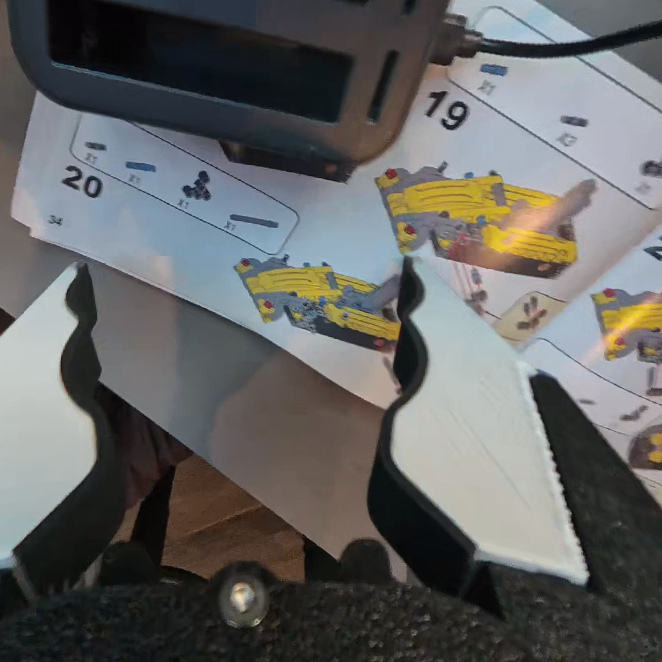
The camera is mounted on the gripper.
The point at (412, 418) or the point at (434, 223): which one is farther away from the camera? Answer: The point at (434, 223)
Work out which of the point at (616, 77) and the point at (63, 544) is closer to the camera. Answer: The point at (63, 544)
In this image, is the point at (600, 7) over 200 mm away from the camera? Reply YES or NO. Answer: NO
